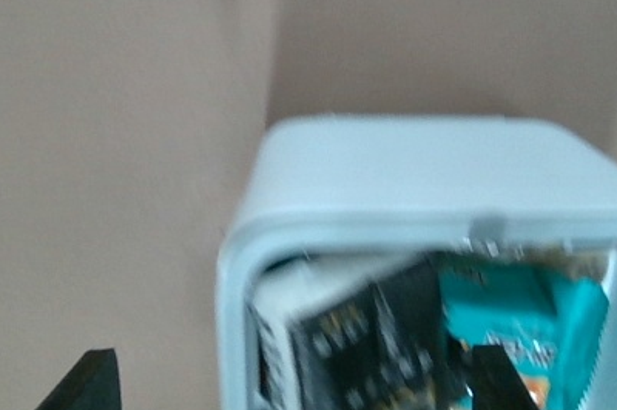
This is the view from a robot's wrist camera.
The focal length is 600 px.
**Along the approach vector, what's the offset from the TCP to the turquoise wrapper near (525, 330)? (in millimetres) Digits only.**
22

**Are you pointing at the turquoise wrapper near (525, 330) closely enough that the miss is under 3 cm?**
No

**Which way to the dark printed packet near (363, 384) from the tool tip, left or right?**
right

